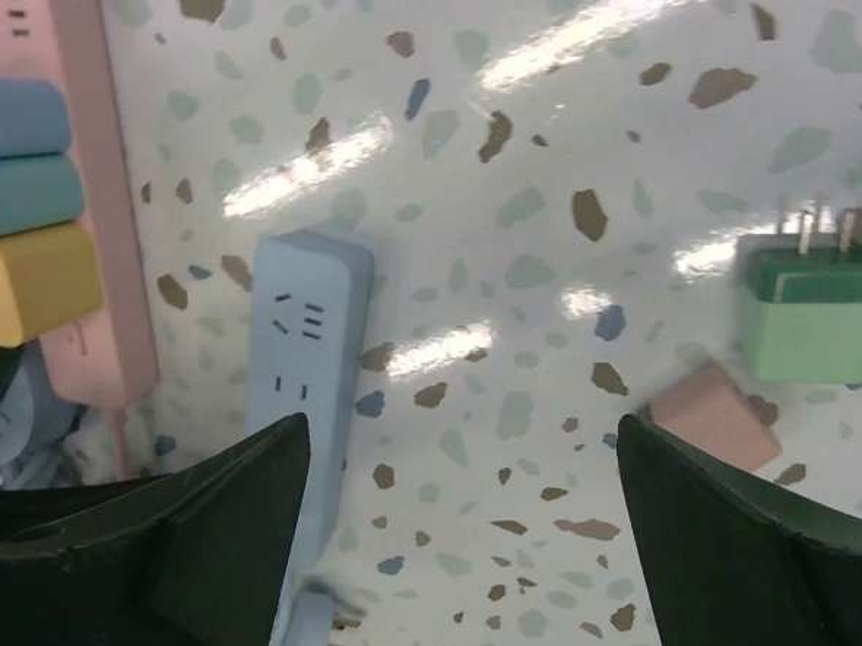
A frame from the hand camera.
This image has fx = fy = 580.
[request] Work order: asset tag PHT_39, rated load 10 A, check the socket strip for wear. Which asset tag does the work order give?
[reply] The asset tag is PHT_39.
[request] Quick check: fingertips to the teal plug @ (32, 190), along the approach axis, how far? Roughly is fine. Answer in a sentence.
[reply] That'd be 0.11 metres.
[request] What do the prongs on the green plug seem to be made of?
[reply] Metal
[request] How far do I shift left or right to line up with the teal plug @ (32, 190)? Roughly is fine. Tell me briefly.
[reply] 0.16 metres to the left or so.
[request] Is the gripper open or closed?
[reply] The gripper is open.
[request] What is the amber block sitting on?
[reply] The pink power strip
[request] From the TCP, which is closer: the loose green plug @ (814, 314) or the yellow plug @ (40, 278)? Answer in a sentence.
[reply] The closer one is the loose green plug.
